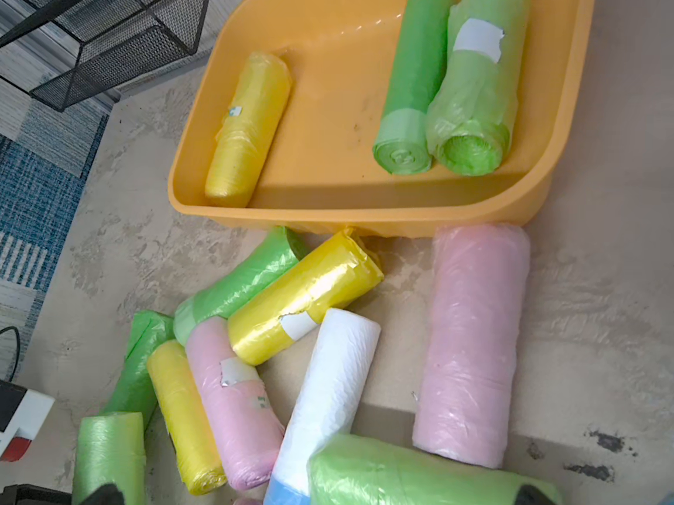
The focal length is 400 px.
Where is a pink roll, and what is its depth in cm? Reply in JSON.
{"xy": [469, 343], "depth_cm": 23.2}
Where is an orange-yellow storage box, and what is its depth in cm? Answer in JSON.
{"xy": [334, 93], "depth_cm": 40.9}
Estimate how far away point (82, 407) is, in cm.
50.4
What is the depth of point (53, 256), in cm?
72.6
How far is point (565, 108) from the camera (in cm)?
21.0
